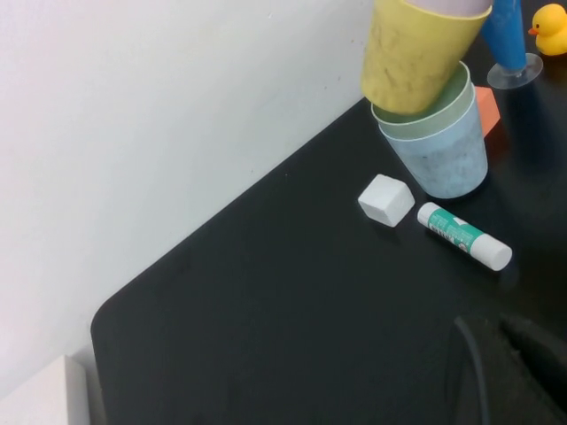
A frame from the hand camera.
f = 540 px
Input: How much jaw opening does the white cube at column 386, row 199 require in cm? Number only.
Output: 4.3
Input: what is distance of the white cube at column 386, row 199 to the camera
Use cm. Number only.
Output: 48.2
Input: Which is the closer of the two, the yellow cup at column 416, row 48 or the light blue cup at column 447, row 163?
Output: yellow cup
